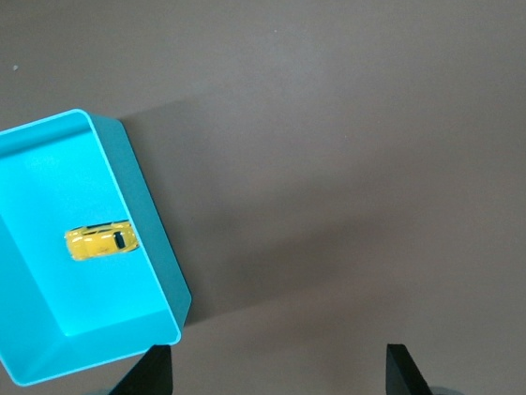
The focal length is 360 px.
To be in line with the bin near 145,210, the fingertips should slide 205mm to the left.
To face the bin near 145,210 head-on, the arm should shift in its camera frame up.
Only counting the approach direction, the bin near 145,210 is forward of the fingertip plane by 334mm.
